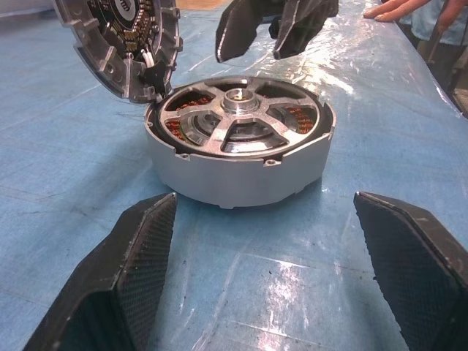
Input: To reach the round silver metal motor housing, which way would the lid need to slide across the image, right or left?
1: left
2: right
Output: 2
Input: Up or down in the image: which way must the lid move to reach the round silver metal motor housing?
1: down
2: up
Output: 1
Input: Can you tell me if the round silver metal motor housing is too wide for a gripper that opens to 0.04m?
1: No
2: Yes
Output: 2
